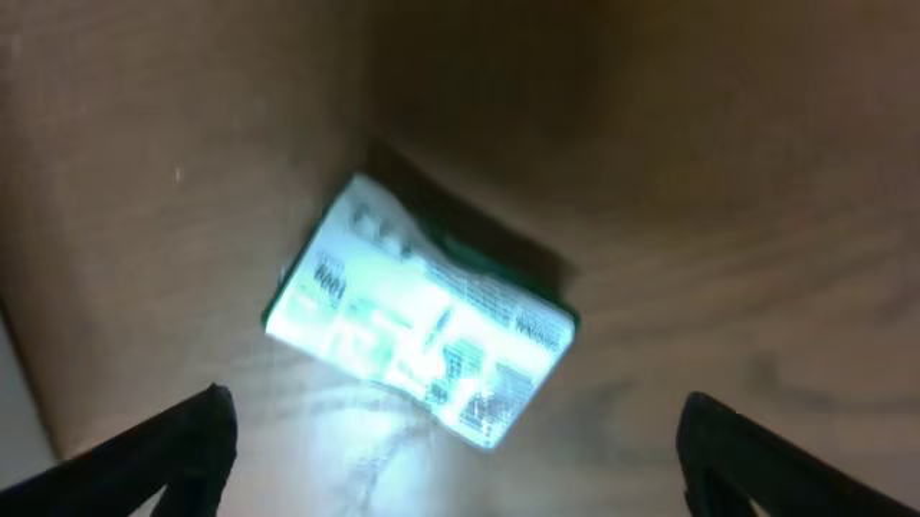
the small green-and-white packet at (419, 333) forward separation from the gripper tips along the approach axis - 4.7cm
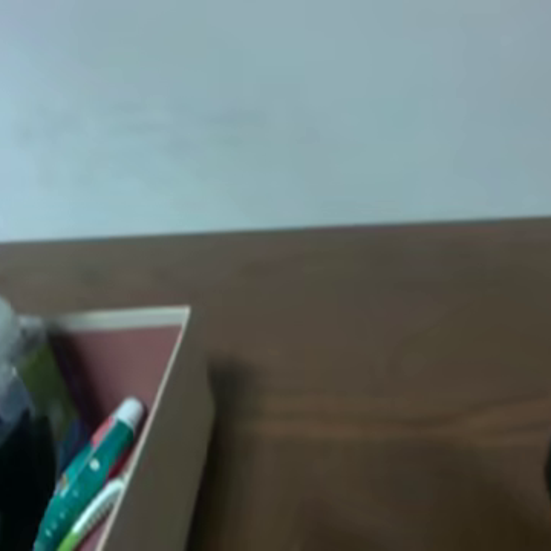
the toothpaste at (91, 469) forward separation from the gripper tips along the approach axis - 15.1cm
